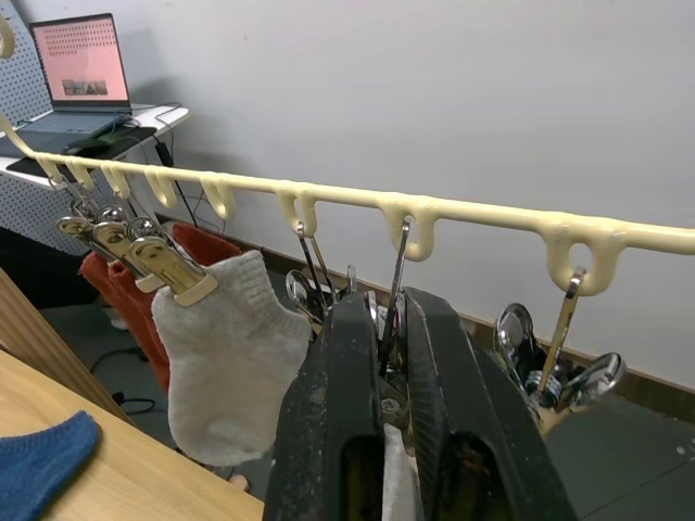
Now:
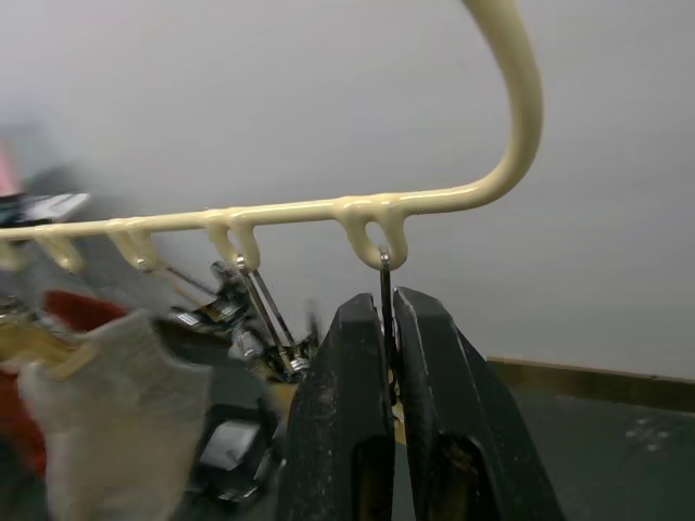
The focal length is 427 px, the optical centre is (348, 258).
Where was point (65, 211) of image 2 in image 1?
[167, 122]
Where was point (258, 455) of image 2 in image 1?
hidden
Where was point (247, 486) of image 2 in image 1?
hidden
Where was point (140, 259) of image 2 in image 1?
moved
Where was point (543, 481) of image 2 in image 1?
on the gripper
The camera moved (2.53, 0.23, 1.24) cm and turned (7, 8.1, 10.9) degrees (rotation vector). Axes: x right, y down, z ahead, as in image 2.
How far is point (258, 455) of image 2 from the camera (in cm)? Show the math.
Match in image 1: hidden, so can't triangulate
Depth ~ 98.8 cm
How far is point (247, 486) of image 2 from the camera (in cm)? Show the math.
Match in image 1: hidden, so can't triangulate
Depth ~ 94.3 cm
